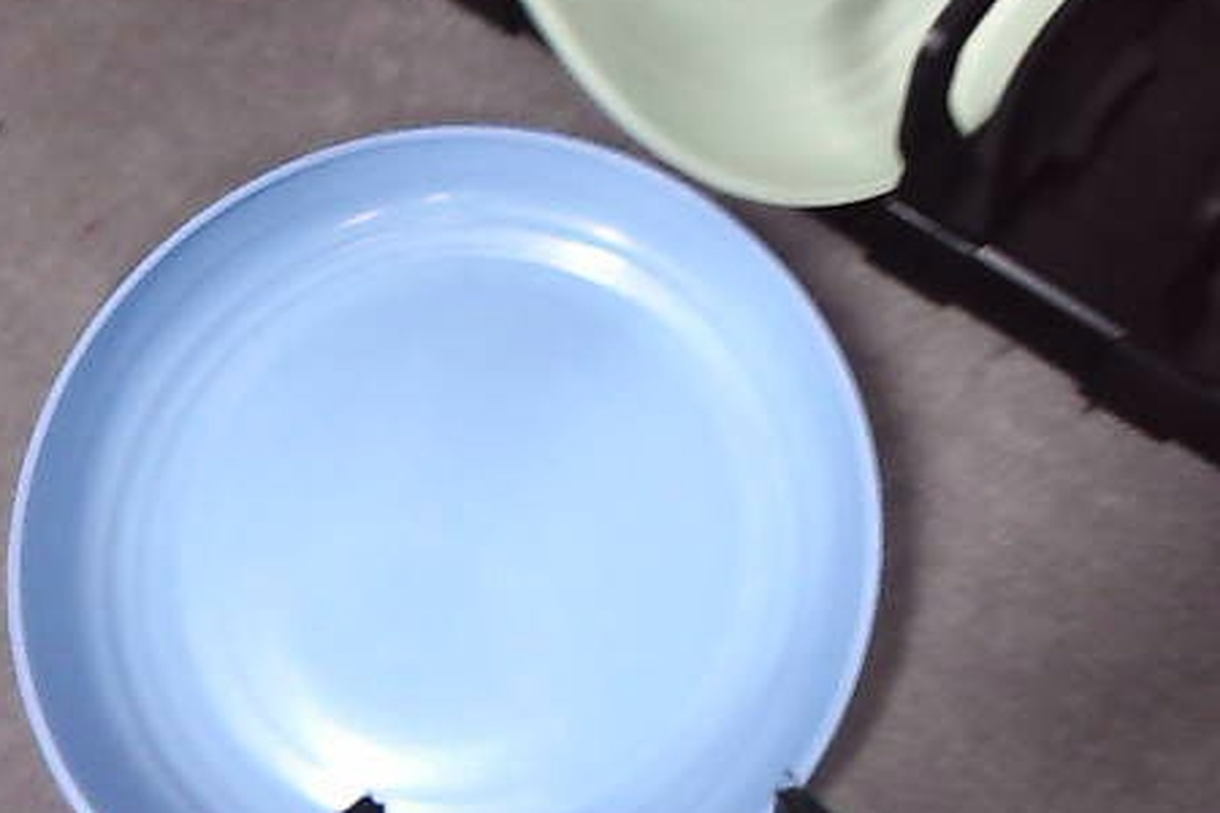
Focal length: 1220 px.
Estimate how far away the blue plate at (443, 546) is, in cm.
27.9
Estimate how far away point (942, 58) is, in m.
0.24
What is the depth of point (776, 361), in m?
0.29
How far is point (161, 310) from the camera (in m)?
0.30
